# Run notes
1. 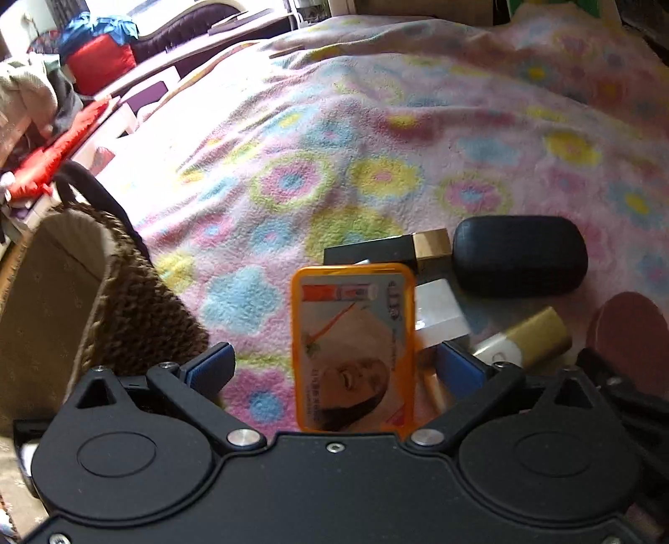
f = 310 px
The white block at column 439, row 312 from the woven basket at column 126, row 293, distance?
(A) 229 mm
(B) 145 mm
B
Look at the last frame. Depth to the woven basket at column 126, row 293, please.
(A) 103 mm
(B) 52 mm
A
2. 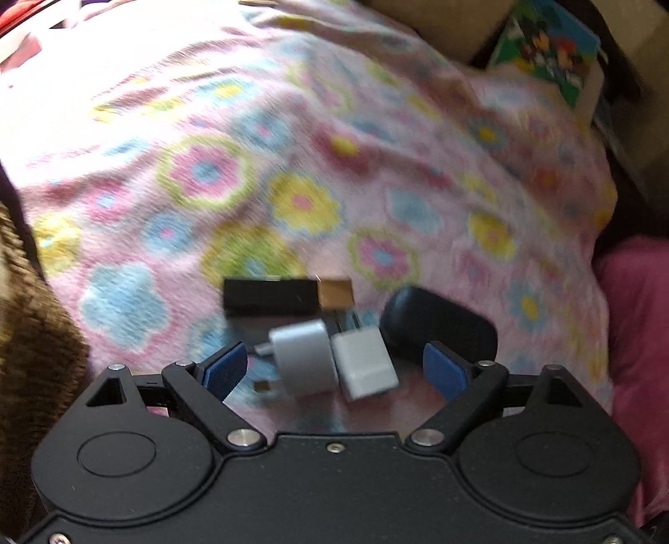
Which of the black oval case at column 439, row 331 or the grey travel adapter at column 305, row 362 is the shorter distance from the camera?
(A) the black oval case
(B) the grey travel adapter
B
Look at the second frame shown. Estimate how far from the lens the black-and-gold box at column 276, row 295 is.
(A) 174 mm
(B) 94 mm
A
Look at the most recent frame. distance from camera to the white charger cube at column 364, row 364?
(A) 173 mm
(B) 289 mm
A
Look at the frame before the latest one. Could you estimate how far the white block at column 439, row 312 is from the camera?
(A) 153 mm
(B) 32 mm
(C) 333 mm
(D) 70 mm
A
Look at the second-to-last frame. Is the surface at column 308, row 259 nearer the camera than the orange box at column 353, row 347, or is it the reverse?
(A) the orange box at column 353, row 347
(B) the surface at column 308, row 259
A
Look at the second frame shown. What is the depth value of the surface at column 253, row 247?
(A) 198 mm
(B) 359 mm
A
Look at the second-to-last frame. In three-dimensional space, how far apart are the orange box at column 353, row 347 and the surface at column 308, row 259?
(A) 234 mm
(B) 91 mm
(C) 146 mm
B
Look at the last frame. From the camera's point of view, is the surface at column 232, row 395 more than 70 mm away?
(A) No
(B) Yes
B
